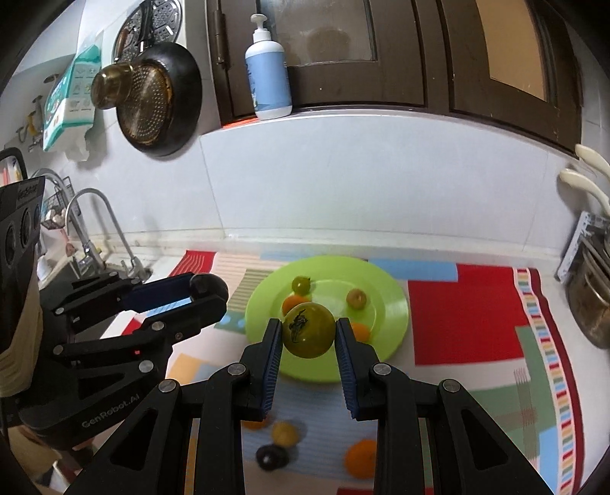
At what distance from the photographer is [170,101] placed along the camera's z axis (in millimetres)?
248

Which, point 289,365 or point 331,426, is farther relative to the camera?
point 289,365

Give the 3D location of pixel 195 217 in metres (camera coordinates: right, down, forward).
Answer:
(-0.229, -0.090, 0.432)

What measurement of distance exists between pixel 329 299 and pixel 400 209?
175mm

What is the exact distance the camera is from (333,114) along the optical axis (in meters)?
0.273

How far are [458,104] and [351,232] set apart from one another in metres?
0.294

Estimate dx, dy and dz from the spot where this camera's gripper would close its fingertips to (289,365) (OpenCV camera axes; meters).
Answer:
(-0.022, 0.078, 0.113)

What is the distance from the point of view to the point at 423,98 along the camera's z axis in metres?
0.271

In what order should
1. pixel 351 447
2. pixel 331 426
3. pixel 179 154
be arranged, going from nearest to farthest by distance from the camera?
pixel 351 447 → pixel 331 426 → pixel 179 154

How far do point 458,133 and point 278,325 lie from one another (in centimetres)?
32.9

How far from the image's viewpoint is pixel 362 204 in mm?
344

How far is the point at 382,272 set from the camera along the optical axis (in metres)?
0.342

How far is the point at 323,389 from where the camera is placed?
230mm

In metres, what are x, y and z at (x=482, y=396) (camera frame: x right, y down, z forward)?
(0.199, 0.154, 0.179)

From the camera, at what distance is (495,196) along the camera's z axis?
0.890ft

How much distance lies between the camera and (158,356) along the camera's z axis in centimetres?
8.2

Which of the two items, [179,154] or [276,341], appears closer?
[276,341]

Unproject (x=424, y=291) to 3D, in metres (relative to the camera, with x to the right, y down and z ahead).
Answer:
(0.177, 0.045, 0.324)

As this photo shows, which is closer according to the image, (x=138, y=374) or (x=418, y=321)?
(x=138, y=374)

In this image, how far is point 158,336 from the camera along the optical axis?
88mm

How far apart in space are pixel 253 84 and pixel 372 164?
0.699 feet

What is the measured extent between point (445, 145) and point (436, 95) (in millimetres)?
103

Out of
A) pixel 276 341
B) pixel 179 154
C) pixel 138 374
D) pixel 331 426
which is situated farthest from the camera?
pixel 179 154

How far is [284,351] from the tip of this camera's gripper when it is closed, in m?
0.153

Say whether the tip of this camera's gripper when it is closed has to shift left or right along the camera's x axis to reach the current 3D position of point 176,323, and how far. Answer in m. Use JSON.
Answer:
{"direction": "left", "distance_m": 0.070}

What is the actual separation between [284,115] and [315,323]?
12.57 inches

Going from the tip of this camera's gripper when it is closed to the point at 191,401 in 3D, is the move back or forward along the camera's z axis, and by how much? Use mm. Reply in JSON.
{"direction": "back", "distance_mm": 66}
